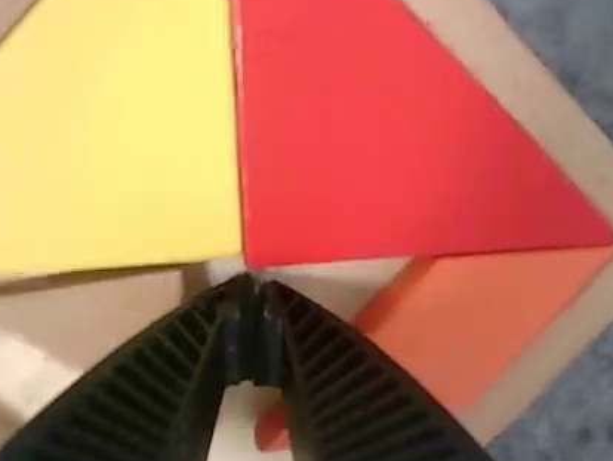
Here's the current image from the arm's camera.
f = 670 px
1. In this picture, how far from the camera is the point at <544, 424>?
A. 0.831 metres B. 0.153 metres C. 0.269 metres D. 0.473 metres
B.
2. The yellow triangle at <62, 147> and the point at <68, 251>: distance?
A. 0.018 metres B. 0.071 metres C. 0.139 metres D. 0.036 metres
A.
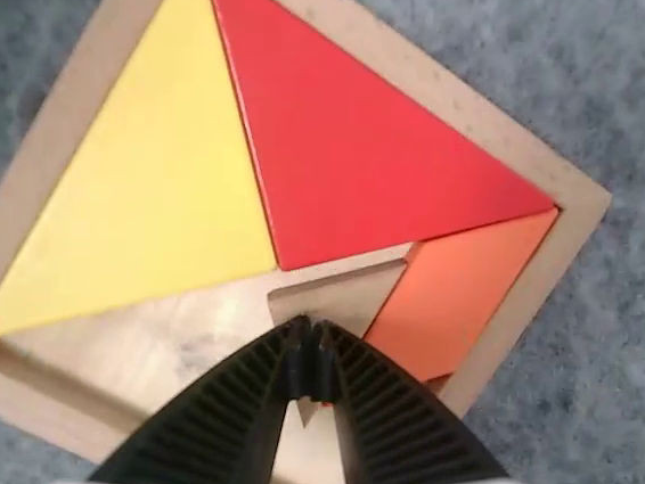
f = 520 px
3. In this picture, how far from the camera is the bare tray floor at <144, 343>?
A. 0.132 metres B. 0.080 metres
A.
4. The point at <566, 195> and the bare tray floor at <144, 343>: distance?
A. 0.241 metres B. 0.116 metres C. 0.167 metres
B.
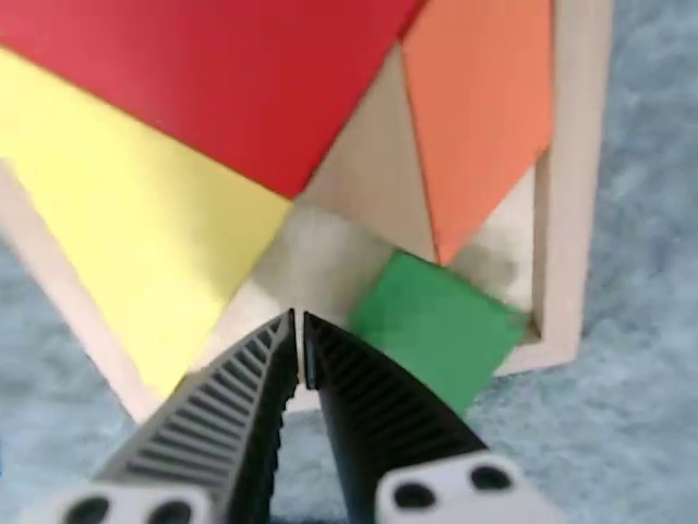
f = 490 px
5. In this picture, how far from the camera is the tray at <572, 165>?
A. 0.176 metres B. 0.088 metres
B.
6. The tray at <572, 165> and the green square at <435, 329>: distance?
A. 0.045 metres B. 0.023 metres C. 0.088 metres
A.
